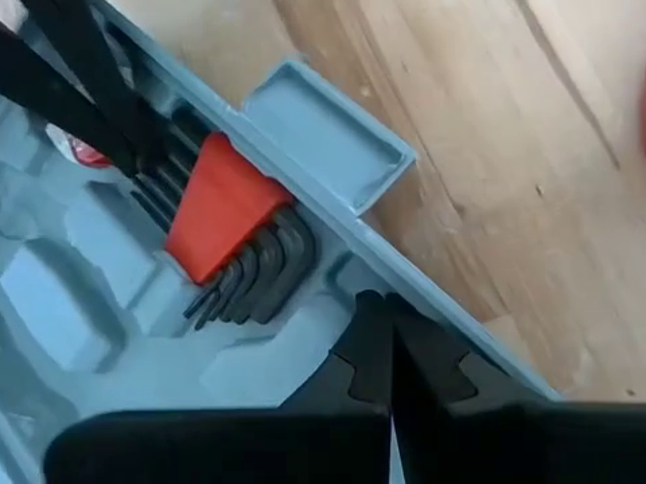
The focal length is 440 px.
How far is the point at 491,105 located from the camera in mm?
105

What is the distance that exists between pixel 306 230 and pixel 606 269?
0.227 ft

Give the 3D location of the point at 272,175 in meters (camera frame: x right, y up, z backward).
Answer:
(-0.011, 0.015, -0.100)

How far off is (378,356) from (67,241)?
106 millimetres

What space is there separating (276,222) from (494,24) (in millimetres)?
72

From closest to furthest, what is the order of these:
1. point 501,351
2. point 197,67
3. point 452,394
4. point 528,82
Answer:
point 452,394 < point 501,351 < point 528,82 < point 197,67

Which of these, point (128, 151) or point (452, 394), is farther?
point (128, 151)

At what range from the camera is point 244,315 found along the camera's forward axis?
112 mm

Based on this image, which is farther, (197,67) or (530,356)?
(197,67)

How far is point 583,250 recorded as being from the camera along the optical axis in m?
0.10

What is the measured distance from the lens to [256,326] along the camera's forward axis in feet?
0.37

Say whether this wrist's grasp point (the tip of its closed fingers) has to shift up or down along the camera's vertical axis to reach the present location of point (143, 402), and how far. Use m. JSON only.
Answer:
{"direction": "down", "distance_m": 0.026}

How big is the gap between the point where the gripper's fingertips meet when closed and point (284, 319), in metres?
0.03

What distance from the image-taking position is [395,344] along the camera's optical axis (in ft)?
0.27

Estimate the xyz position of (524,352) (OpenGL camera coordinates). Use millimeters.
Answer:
(47, -26, -100)

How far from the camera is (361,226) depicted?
91 mm

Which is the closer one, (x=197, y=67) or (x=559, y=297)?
(x=559, y=297)

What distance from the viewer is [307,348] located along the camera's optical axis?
0.11 metres

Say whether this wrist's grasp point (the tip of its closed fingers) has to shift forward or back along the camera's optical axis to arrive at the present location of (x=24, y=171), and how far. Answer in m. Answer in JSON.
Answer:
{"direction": "forward", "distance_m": 0.033}

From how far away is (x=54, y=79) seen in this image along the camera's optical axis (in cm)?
10.3

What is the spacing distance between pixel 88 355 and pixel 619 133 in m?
0.15

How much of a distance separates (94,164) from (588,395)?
5.47 inches

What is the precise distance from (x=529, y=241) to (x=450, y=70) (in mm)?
47

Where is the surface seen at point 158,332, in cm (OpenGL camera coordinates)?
(-4.3, -2.4, -11.7)

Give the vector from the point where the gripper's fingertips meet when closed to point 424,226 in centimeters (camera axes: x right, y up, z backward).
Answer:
(0.8, 2.3, -0.1)

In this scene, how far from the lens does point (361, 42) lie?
118mm

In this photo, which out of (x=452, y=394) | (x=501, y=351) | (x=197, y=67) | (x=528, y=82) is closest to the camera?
(x=452, y=394)
